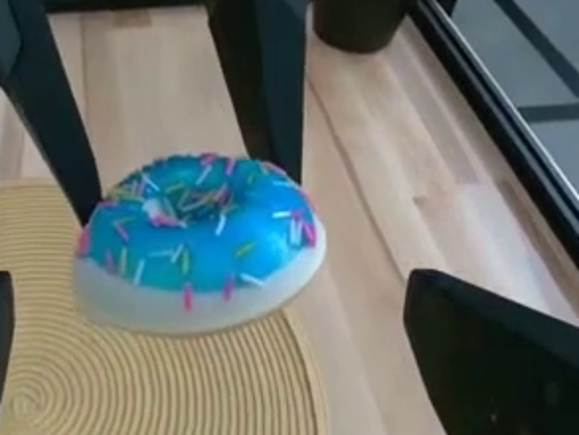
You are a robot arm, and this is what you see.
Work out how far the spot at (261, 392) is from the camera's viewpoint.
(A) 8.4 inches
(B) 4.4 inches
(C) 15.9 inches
(C) 15.9 inches
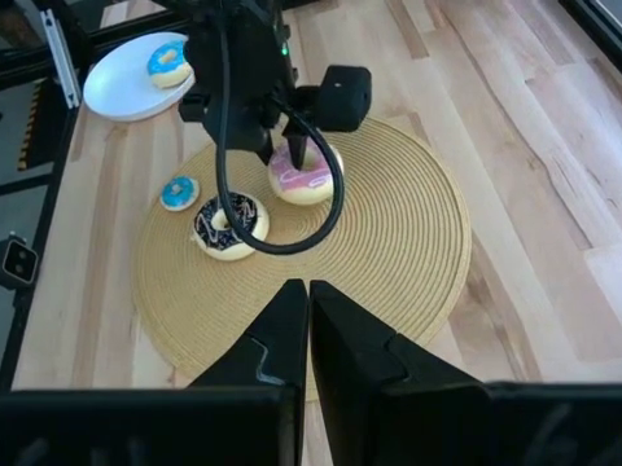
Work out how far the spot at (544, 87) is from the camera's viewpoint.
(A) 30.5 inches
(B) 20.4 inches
(B) 20.4 inches
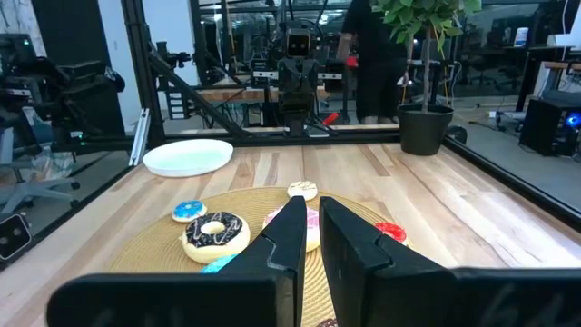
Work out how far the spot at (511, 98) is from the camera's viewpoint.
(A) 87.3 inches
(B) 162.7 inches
(B) 162.7 inches
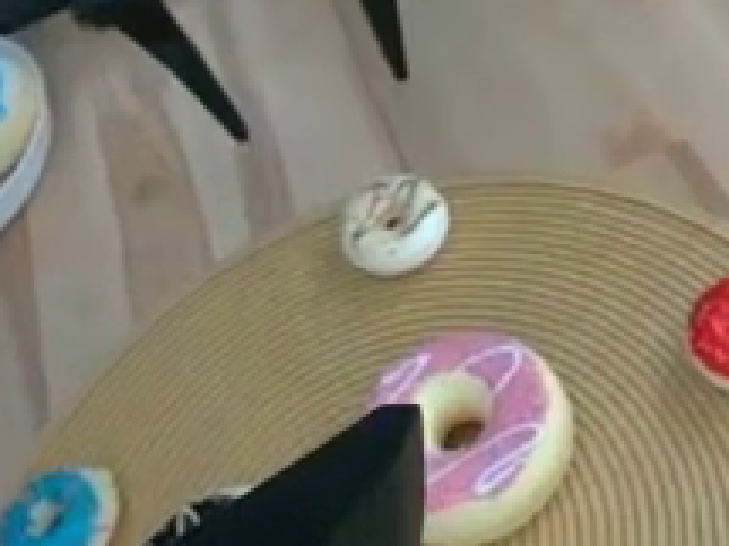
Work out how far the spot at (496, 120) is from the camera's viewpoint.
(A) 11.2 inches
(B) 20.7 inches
(B) 20.7 inches
